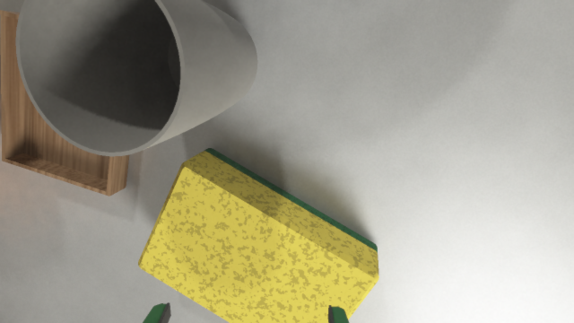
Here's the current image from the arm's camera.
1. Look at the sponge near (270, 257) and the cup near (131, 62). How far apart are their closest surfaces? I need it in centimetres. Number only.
2
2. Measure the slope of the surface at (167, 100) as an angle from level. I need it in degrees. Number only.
86
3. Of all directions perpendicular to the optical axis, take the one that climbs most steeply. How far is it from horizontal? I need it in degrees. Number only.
20
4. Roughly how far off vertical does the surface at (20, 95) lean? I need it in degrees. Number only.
1
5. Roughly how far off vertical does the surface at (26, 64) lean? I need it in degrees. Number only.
1
